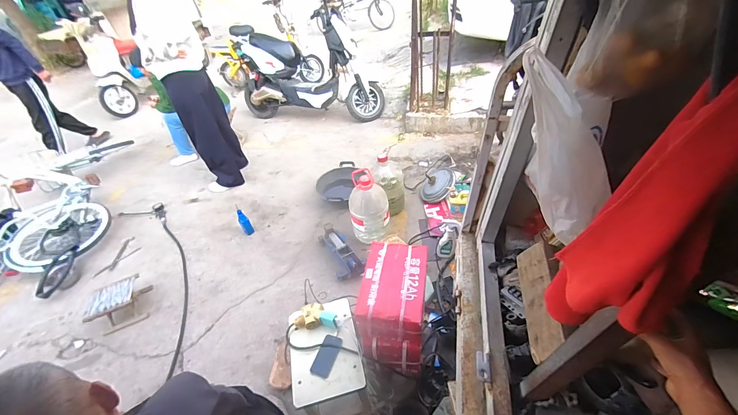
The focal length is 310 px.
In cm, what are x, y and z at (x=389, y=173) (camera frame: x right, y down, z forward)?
(12.0, -19.5, 179.9)

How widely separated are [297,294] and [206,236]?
2.563 feet

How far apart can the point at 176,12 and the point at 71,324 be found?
68.28 inches

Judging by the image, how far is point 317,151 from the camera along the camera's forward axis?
2.557m

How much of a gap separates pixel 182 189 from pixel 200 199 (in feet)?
1.141

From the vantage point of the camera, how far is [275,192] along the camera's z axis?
2253mm

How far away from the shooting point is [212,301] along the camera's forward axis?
167.0 centimetres

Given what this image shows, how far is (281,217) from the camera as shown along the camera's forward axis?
82.21 inches

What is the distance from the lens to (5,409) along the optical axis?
41.3 cm

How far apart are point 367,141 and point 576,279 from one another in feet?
7.592

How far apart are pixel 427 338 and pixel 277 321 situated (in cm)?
73.1

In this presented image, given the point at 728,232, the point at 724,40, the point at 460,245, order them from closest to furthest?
the point at 724,40, the point at 728,232, the point at 460,245

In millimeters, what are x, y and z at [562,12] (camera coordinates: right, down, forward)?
(323, -325, 525)

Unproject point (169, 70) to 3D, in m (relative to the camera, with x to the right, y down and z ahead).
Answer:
(-1.093, -0.752, 1.721)

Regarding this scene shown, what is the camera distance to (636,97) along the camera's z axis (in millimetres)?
538

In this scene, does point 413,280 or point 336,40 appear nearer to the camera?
point 413,280

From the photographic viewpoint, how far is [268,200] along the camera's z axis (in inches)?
86.59

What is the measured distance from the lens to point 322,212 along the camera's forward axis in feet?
6.752

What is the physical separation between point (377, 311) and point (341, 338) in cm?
23.3

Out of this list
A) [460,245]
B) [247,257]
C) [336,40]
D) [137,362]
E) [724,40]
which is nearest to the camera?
[724,40]

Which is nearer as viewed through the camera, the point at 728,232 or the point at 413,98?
the point at 728,232

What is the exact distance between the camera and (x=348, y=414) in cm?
121.0

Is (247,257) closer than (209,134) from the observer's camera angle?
Yes
